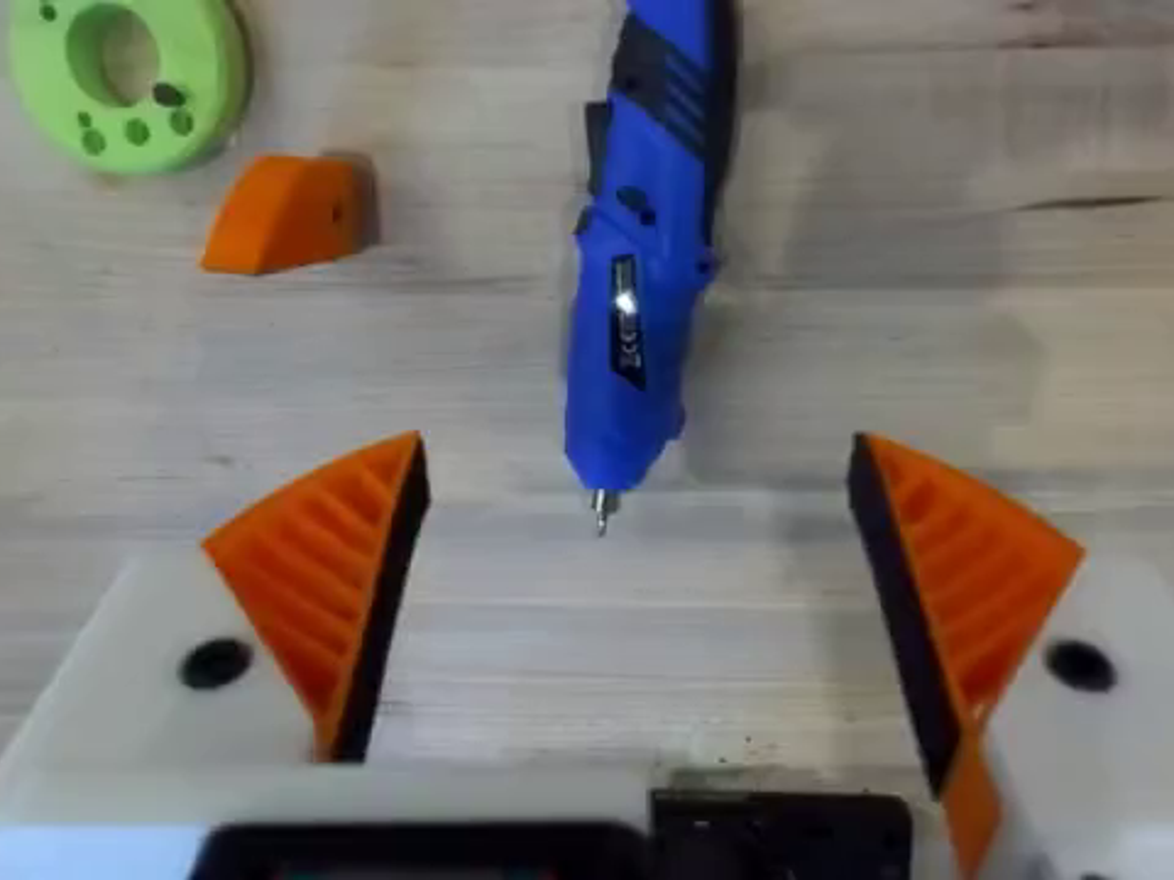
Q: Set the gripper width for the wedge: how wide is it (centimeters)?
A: 4.2 centimetres
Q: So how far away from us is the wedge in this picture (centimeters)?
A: 31.0 centimetres
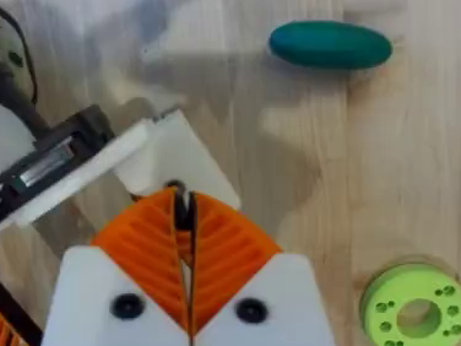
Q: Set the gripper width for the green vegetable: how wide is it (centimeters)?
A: 3.3 centimetres
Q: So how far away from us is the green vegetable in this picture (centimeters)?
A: 32.4 centimetres
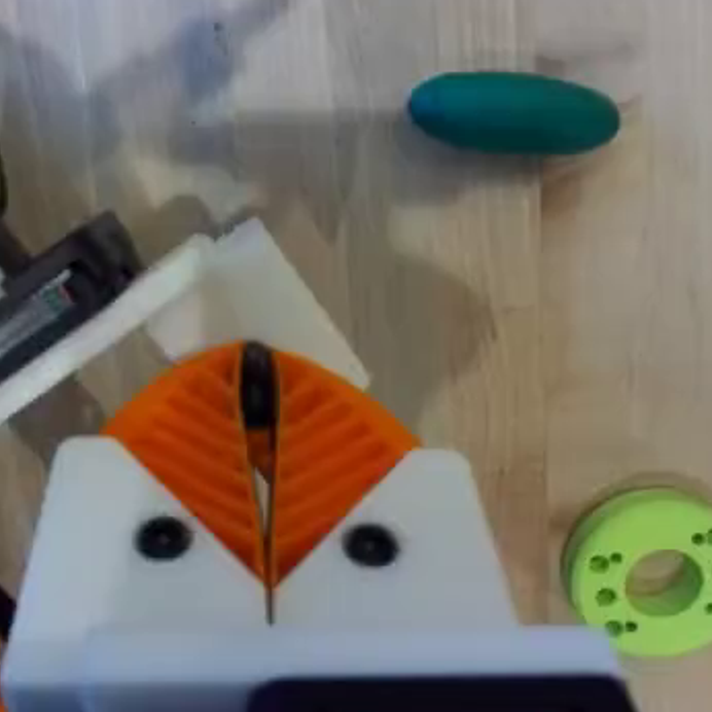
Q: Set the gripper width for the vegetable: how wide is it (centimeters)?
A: 3.3 centimetres
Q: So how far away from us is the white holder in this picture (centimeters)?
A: 19.4 centimetres
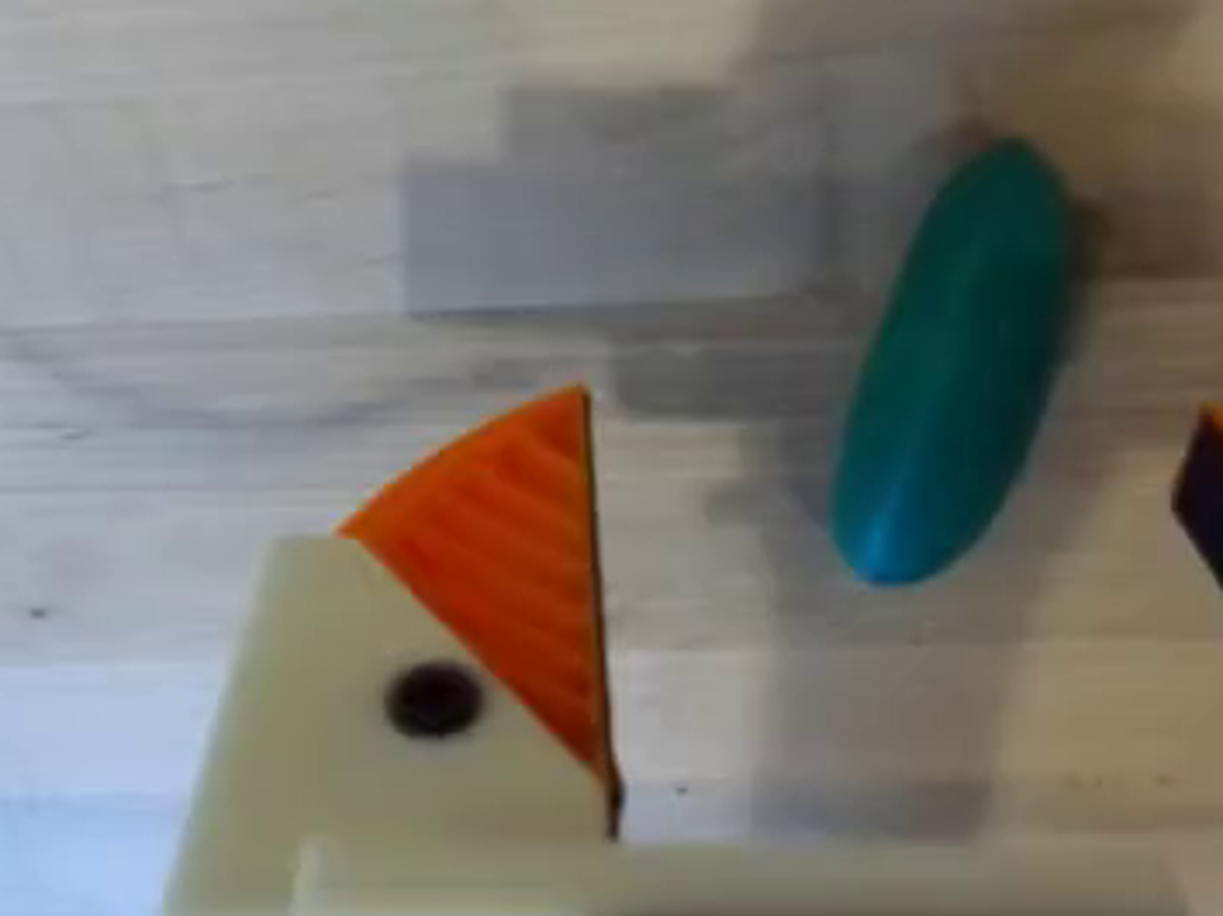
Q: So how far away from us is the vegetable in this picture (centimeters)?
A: 21.3 centimetres
